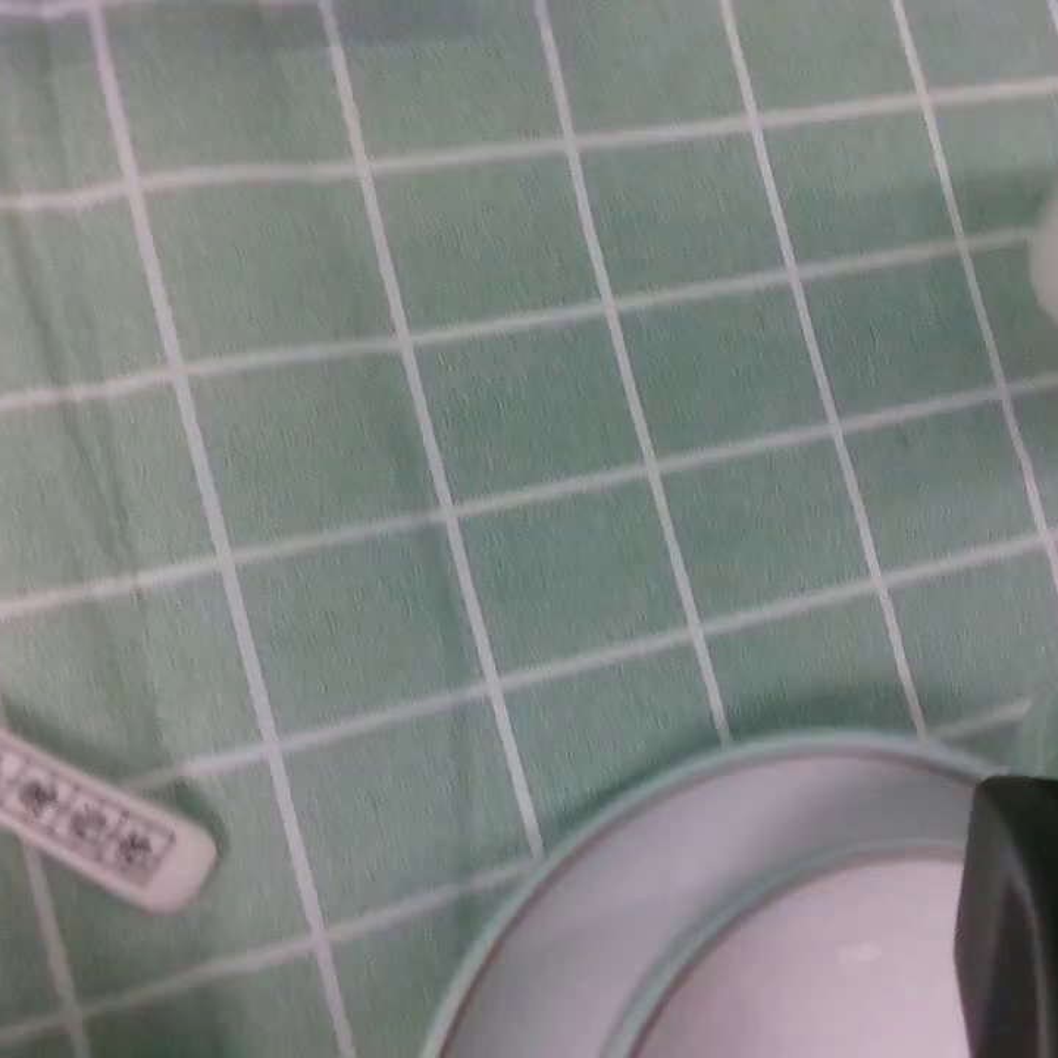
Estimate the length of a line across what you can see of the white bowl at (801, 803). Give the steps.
Physical size ≈ 12.0 cm
Opposite edges: (441, 1006), (962, 757)
Apparent size = √((962 − 441)² + (1006 − 757)²) = 577 px
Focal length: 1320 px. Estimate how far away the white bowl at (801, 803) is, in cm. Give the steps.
Depth = focal length × physical size ÷ apparent size = 1320 × 12.0 ÷ 577 = 27.5 cm
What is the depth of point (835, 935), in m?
0.28
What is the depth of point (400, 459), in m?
0.27
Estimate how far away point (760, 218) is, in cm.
30.6
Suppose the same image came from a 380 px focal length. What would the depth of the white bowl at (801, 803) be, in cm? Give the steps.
Depth = focal length × physical size ÷ apparent size = 380 × 12.0 ÷ 577 = 7.9 cm
